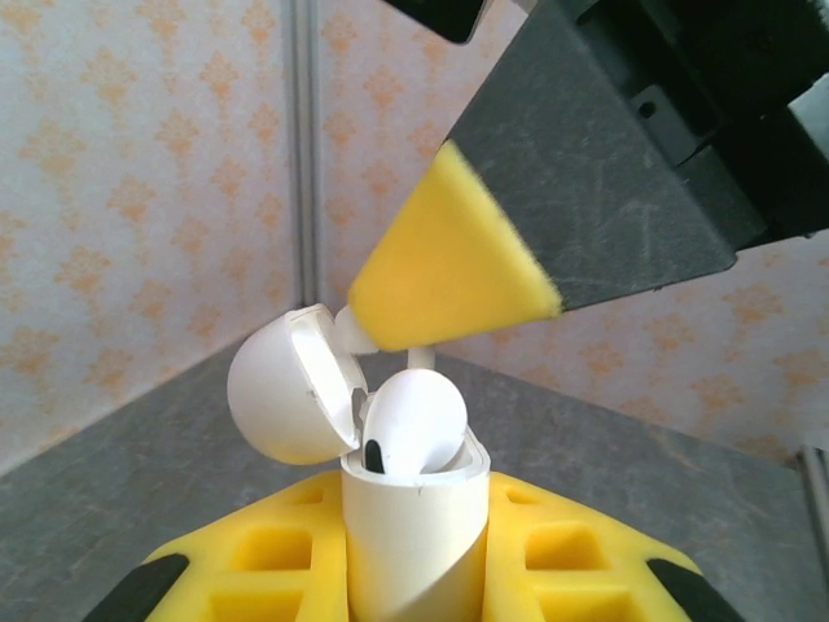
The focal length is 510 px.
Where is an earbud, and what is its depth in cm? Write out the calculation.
Pixel: (416, 417)
Opposite edges: (364, 422), (466, 422)
Size in the image = 466 - 364 = 102 px
Actual size: about 1.5 cm
Depth = focal length * actual size / size in the image = 510 * 1.5 / 102 = 7.5 cm
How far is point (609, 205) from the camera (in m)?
0.085
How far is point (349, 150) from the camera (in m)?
0.745
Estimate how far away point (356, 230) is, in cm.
79.2
